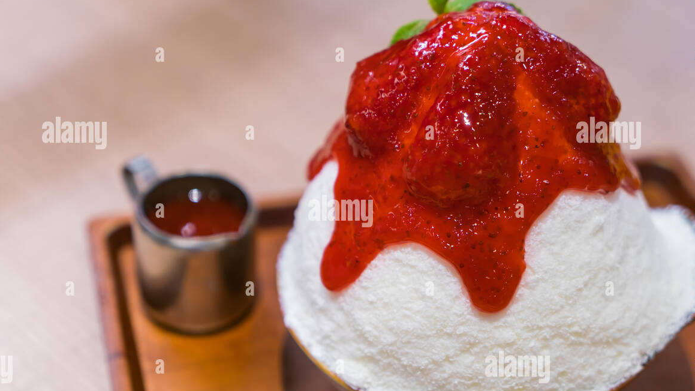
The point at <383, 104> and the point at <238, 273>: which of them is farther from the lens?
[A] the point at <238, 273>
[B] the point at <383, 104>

[A] the point at <238, 273>

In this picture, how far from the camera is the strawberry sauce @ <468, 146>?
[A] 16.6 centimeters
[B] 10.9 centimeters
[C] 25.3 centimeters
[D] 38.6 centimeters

[D] 38.6 centimeters

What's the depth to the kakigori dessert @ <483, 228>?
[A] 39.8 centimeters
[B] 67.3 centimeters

[A] 39.8 centimeters

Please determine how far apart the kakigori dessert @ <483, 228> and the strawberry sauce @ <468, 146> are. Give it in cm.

2.9 centimeters

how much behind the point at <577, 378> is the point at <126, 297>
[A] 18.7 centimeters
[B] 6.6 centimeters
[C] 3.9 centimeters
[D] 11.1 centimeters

[D] 11.1 centimeters

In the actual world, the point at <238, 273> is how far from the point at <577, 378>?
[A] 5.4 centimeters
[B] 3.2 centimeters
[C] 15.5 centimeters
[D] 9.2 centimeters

[C] 15.5 centimeters

